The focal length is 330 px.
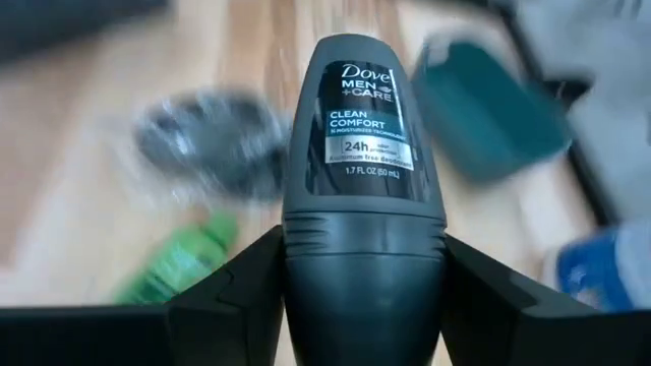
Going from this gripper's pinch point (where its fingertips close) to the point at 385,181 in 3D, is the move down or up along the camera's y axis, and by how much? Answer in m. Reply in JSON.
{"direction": "up", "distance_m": 0.020}

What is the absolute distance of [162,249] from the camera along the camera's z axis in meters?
0.214

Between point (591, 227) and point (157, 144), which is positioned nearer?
point (157, 144)

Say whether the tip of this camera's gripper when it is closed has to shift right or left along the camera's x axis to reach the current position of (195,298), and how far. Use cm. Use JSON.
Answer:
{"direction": "left", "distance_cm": 3.4}

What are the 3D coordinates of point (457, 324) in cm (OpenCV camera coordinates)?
(3.2, 3.4, 8.0)

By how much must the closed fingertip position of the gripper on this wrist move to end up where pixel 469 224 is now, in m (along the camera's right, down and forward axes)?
(0.122, 0.017, 0.194)

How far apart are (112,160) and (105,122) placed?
1.34 inches

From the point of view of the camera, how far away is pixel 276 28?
1.154 feet

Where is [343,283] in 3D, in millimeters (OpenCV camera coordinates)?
(4, 23, 78)

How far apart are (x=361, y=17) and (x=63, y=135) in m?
0.340

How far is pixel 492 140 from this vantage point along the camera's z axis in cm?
36.7

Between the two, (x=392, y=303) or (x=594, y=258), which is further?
(x=594, y=258)

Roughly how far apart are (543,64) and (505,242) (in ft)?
0.999

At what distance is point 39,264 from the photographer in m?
0.189

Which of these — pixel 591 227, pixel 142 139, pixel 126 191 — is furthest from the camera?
pixel 591 227

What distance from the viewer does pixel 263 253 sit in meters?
0.083

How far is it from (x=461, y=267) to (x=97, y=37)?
314mm

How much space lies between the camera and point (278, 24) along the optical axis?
0.356m

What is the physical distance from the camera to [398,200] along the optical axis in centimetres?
8.5

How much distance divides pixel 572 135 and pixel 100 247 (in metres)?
0.397

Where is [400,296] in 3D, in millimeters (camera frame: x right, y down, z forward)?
(18, 26, 78)

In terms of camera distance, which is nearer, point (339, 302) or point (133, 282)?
point (339, 302)

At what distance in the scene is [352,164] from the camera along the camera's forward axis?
0.087m

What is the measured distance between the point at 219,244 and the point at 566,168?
40.1 cm

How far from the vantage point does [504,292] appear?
6.4 cm

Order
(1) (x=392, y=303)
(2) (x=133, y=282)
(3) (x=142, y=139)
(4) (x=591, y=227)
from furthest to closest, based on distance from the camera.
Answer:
1. (4) (x=591, y=227)
2. (3) (x=142, y=139)
3. (2) (x=133, y=282)
4. (1) (x=392, y=303)

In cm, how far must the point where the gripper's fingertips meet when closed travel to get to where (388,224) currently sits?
2.9
